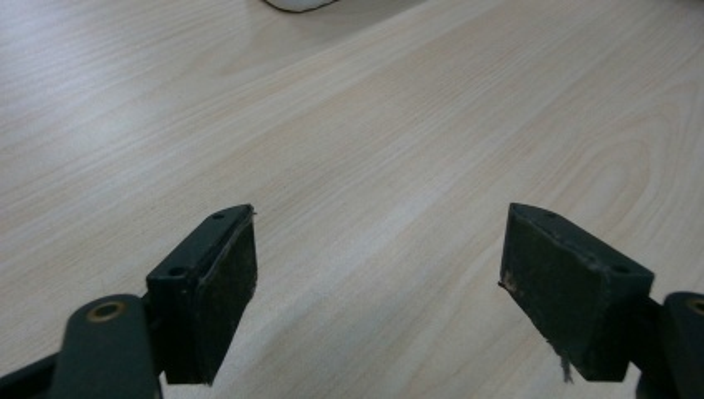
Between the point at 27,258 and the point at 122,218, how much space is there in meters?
0.033

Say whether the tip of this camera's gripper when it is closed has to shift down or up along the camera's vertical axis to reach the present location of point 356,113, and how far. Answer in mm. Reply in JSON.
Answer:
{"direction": "up", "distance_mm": 52}

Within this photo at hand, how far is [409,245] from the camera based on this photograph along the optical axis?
0.147m

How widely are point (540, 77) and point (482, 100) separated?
0.048m

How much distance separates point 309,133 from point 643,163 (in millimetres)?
169

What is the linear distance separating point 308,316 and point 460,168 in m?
0.098

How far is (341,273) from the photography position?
138 millimetres

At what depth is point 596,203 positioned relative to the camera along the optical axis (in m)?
0.164

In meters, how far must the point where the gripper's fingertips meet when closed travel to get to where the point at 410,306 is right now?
0.039

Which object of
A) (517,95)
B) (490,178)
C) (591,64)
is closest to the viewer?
(490,178)

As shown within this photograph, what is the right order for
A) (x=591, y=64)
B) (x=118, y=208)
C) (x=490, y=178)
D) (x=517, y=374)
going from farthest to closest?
1. (x=591, y=64)
2. (x=490, y=178)
3. (x=118, y=208)
4. (x=517, y=374)

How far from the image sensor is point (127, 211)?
0.483ft

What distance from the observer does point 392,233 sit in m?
0.149

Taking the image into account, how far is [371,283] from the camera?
13.6 cm

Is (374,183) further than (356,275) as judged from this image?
Yes

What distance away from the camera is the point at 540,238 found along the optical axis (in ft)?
0.267

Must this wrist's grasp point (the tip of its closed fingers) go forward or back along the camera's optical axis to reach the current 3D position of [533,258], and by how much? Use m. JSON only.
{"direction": "back", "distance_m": 0.030}

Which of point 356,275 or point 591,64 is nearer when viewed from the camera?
point 356,275

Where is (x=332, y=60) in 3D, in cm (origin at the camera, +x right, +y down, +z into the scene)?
(-1.1, -8.2, 21.3)

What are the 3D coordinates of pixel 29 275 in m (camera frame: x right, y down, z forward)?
(-0.117, 0.027, 0.130)

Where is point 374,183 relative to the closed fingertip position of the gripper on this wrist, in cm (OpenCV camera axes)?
(0.0, -1.5, 5.0)

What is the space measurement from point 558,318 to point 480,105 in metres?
0.147

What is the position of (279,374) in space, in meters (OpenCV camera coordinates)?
(-0.024, 0.057, 0.117)

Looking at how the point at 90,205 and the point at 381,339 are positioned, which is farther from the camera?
the point at 90,205

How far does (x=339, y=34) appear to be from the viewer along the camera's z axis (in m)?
0.229

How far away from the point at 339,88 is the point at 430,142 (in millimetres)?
59

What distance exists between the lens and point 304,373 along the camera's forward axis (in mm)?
117
